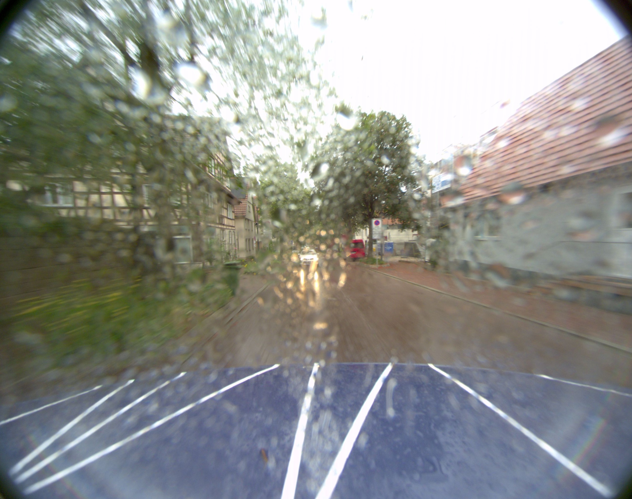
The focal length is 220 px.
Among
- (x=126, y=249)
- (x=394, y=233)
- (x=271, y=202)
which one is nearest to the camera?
(x=126, y=249)

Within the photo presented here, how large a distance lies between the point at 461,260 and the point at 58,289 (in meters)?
13.2

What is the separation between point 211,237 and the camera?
15.0m

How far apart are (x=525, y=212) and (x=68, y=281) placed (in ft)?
40.6

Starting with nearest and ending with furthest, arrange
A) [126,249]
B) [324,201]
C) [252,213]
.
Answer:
1. [126,249]
2. [324,201]
3. [252,213]

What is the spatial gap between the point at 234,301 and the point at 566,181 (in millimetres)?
9448

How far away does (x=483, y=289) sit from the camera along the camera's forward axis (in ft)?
25.1

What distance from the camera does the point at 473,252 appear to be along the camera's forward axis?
9110 millimetres

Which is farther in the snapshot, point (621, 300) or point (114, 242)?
point (114, 242)

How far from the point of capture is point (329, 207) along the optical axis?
19.0 metres

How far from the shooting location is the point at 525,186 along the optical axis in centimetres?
683

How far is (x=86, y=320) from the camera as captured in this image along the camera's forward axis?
315 centimetres

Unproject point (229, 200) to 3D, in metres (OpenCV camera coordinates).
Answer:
(-7.44, -4.36, 18.78)

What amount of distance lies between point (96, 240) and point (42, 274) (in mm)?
1337

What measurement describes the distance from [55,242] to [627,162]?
12195mm

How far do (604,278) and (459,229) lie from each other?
5.85 m

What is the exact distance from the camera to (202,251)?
1289 centimetres

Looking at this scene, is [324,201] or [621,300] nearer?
[621,300]

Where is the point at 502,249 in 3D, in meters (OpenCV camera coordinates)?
(6.41, -0.10, 7.68)

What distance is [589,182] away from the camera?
5.07m

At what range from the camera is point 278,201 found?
2519 centimetres

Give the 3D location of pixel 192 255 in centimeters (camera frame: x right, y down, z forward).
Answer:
(-769, 22, 1366)

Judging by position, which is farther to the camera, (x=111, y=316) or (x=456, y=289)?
(x=456, y=289)
